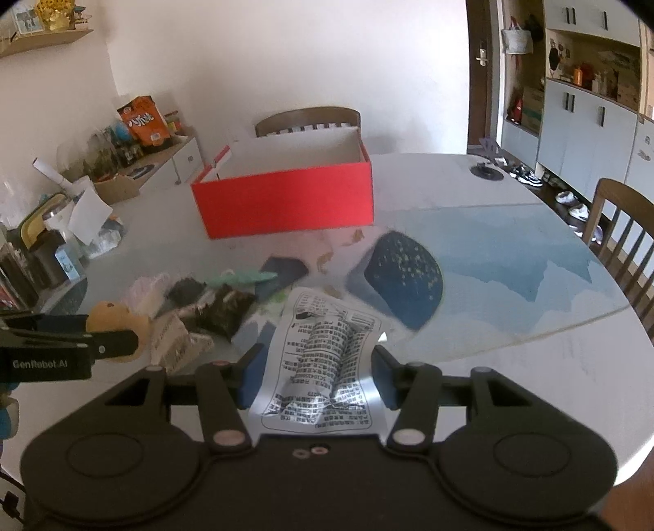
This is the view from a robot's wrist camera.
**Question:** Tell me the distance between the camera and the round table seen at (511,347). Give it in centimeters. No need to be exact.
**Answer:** The distance between the lens and the round table seen at (511,347) is 28cm.

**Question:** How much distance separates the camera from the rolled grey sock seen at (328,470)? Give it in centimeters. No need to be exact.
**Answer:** No rolled grey sock in view, so I can't say.

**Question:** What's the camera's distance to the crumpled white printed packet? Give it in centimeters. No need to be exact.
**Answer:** Measured from the camera, the crumpled white printed packet is 15cm away.

